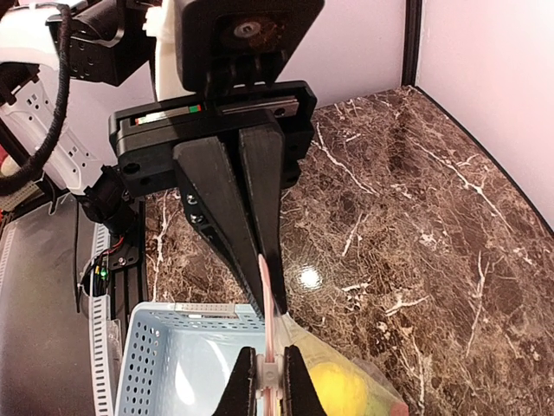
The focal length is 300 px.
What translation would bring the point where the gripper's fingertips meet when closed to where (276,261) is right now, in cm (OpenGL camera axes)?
(0.3, 3.1, -2.2)

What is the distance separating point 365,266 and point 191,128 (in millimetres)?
370

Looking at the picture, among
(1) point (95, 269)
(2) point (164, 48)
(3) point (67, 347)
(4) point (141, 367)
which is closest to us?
(2) point (164, 48)

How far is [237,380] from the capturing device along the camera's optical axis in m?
0.070

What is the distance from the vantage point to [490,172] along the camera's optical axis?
469mm

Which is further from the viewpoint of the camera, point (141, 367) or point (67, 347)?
point (67, 347)

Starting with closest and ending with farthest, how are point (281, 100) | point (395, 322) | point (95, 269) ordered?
1. point (281, 100)
2. point (395, 322)
3. point (95, 269)

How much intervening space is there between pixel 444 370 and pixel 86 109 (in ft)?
2.685

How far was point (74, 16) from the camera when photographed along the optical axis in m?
0.146

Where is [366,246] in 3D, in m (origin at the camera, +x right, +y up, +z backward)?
(0.151, -0.058, -0.439)

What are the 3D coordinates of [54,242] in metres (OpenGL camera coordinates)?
(-0.501, -0.078, -0.567)

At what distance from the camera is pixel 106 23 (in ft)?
0.512

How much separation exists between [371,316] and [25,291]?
0.707 meters

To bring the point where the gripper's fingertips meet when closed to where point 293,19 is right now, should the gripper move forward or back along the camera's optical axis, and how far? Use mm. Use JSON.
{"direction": "back", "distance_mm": 28}

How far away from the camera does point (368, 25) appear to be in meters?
0.576

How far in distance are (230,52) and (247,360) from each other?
0.294ft

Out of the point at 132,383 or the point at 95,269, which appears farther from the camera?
the point at 95,269

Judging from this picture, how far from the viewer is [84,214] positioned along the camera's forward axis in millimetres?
600

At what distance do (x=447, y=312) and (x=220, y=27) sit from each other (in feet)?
1.427

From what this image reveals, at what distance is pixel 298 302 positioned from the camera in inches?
16.05

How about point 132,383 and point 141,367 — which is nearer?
point 132,383

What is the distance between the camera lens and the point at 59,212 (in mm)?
626

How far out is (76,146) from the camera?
38.2 centimetres

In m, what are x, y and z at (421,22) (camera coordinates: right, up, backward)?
(0.375, 0.455, -0.562)

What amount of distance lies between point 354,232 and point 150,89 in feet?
1.672

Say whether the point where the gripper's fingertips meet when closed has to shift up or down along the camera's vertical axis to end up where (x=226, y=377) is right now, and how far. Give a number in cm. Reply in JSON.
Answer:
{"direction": "down", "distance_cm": 17.6}

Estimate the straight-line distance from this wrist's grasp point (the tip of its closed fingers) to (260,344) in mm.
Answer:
310
